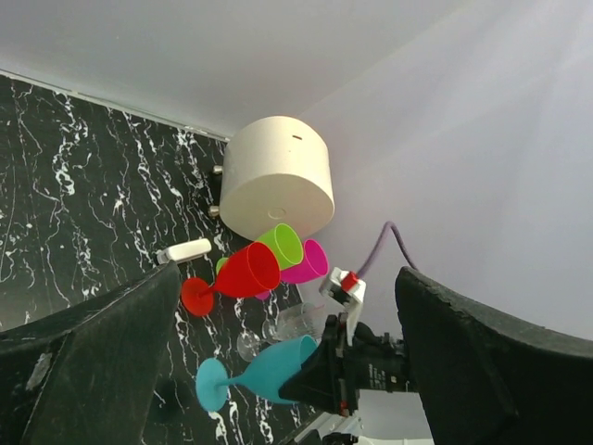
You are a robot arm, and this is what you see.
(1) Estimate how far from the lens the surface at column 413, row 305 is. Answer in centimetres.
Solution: 12.4 centimeters
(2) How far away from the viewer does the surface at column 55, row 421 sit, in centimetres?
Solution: 7.3 centimeters
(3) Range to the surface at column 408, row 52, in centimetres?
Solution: 87.0 centimeters
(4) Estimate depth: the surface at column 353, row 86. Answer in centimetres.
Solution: 94.8 centimeters
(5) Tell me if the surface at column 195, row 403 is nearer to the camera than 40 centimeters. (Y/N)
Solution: N
